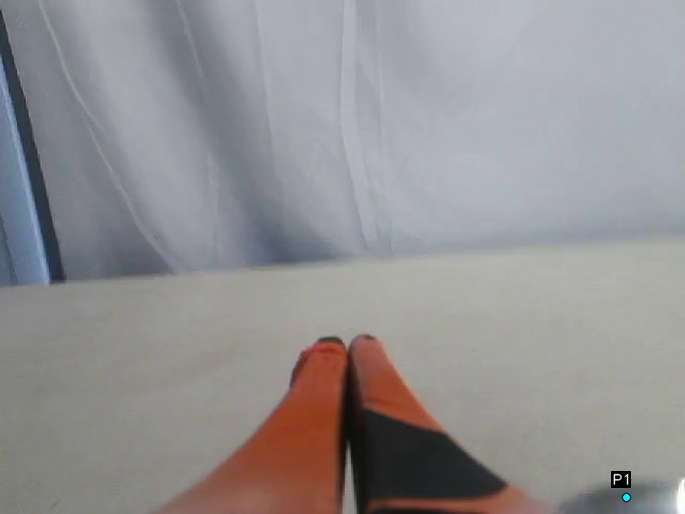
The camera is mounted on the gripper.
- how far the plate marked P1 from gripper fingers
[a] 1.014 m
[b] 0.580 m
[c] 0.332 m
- c
